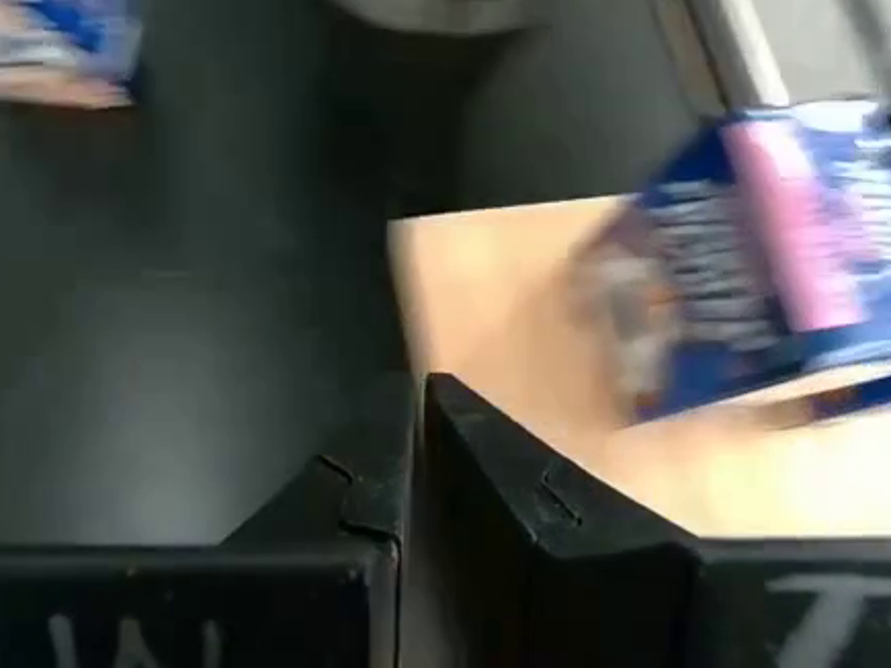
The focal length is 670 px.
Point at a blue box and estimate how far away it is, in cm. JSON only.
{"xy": [765, 279], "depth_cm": 16.5}
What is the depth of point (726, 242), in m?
0.177
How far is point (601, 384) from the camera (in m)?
0.267
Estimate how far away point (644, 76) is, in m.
0.378
